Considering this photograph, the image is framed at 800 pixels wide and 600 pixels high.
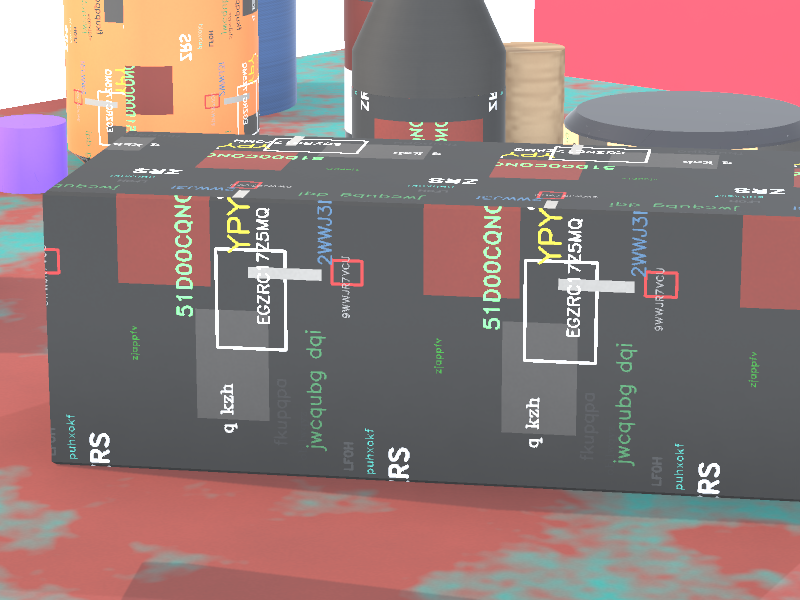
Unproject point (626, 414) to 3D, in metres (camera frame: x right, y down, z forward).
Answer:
(0.051, 0.026, 0.582)

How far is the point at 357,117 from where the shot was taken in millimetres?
744

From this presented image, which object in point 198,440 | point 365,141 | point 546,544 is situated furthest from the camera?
point 365,141

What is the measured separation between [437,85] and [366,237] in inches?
6.10

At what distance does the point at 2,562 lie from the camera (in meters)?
0.543

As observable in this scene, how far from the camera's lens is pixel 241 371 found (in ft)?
1.947

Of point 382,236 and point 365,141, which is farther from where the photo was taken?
point 365,141

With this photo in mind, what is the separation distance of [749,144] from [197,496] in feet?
0.996

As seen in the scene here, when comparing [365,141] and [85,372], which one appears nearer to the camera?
[85,372]

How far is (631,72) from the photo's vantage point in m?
1.306

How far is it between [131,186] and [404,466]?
9.1 centimetres

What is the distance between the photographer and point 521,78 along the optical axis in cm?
95.2

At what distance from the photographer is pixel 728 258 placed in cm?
56.9

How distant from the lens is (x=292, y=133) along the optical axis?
100.8 cm

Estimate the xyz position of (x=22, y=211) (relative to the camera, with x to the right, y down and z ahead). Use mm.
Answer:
(-128, -30, 872)

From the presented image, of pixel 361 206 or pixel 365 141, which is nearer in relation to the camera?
pixel 361 206

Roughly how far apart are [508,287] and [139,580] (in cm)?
10.9

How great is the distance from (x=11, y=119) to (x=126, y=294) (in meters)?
0.332

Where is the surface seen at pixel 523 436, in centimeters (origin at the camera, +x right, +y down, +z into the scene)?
(2.8, 3.1, 58.7)

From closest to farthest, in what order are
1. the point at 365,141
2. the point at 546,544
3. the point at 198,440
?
the point at 546,544 → the point at 198,440 → the point at 365,141

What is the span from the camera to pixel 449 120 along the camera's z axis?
73.1 centimetres

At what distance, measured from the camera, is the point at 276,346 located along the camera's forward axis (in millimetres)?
591

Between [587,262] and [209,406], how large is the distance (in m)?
0.095
